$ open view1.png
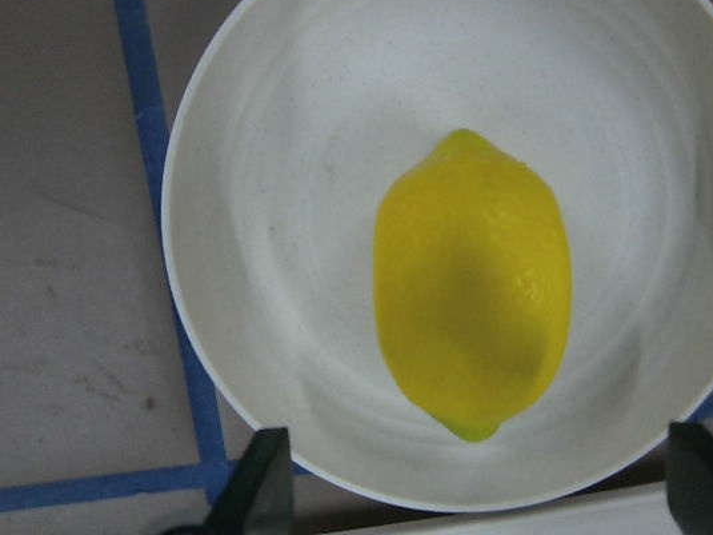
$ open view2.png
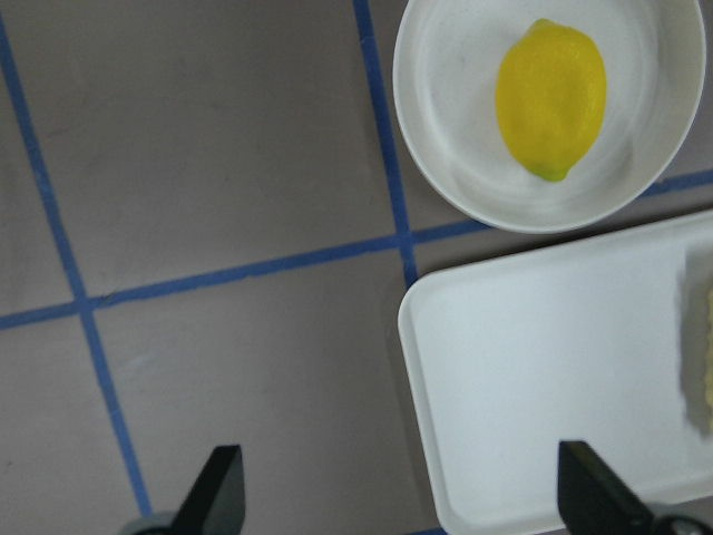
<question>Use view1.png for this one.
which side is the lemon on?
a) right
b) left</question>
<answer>a</answer>
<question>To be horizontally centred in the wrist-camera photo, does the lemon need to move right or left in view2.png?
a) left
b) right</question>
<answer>a</answer>
